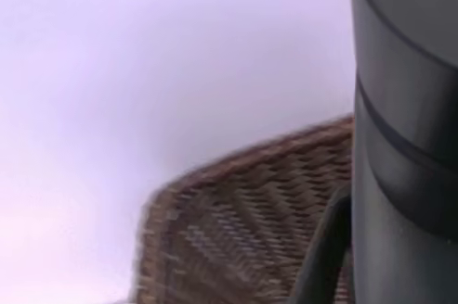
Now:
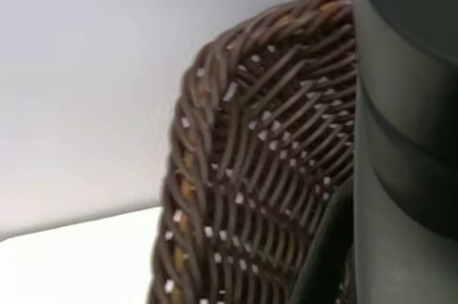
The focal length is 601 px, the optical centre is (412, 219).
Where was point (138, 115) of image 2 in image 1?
[108, 240]
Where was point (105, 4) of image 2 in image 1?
[97, 173]
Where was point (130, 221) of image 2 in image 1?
out of view
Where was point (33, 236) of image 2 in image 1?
out of view
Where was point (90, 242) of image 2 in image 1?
out of view
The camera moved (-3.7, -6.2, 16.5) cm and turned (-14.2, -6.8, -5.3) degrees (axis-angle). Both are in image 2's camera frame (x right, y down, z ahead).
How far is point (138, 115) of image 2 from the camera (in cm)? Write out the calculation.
Same point in image 1: (108, 240)
Lens distortion: small
Without the rotation = (108, 240) rotated by (14.2, 6.8, 5.3) degrees = (192, 67)
Disparity in x = 192 - 138 = 54 px
Pixels from centre = 192 - 412 = -220 px
Depth = (focal length × move right - pixels from centre × move ahead) / disparity = (601 × (-3.7) - (-220) × 16.5) / 54 = (-2223.7 - (-3630)) / 54 = 1406.3 / 54 = 26.0 cm
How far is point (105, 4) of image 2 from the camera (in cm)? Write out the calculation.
Same point in image 1: (97, 173)
Lens distortion: small
Without the rotation = (97, 173) rotated by (14.2, 6.8, 5.3) degrees = (181, -3)
Disparity in x = 181 - 105 = 76 px
Pixels from centre = 181 - 412 = -231 px
Depth = (focal length × move right - pixels from centre × move ahead) / disparity = (601 × (-3.7) - (-231) × 16.5) / 76 = (-2223.7 - (-3811.5)) / 76 = 1587.8 / 76 = 20.9 cm
